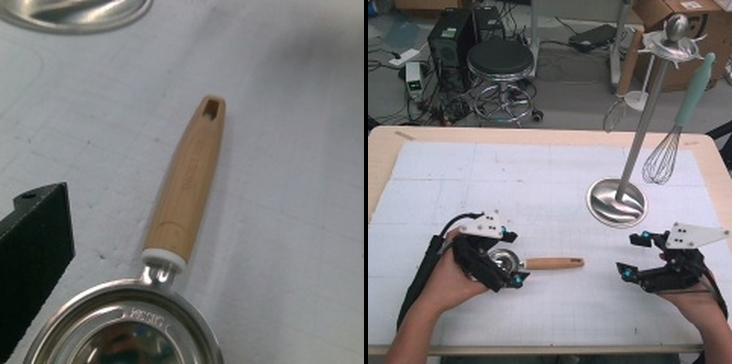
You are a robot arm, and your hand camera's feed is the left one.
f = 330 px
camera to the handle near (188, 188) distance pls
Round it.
17 cm

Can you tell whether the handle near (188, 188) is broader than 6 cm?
no

